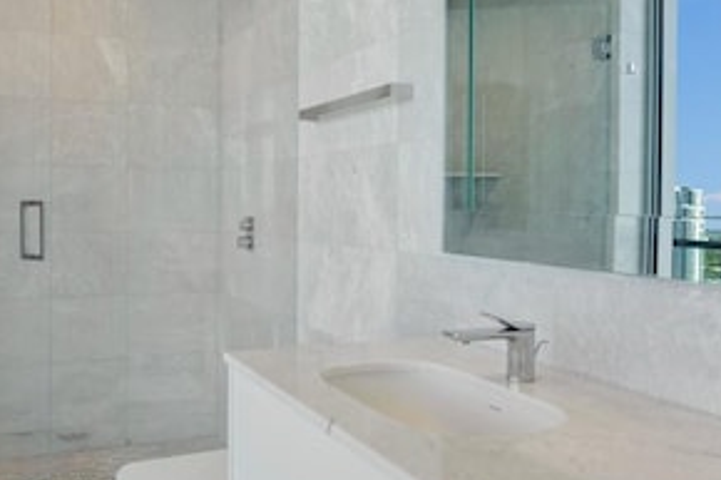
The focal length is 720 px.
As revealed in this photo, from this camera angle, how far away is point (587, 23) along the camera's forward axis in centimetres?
139

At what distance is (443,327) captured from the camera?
1788mm

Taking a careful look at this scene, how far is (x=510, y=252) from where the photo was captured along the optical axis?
5.19 feet

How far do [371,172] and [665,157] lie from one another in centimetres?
98

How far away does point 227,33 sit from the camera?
2728 millimetres

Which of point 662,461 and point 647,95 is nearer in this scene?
point 662,461

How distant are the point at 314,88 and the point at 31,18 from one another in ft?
3.58

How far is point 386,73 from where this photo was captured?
2.00 meters

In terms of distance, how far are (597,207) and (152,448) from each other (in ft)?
6.34

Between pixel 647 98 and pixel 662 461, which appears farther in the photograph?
pixel 647 98

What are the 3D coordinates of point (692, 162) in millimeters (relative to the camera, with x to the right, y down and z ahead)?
(520, -125, 1193)

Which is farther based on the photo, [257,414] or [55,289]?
[55,289]

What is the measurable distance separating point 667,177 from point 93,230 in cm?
200

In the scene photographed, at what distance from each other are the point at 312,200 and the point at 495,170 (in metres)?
0.92

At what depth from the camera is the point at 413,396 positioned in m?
1.46

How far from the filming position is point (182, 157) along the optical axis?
2.66 metres

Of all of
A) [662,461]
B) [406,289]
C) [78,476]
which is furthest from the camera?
[78,476]

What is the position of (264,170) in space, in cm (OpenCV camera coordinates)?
(-37, -27, 267)

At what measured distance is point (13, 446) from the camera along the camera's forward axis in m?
2.52

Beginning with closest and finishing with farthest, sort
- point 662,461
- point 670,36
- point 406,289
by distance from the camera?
point 662,461 < point 670,36 < point 406,289

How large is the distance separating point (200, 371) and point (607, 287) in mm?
1833

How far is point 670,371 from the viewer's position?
1.21 m

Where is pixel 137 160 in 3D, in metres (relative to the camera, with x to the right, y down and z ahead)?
(-0.83, -0.30, 2.58)
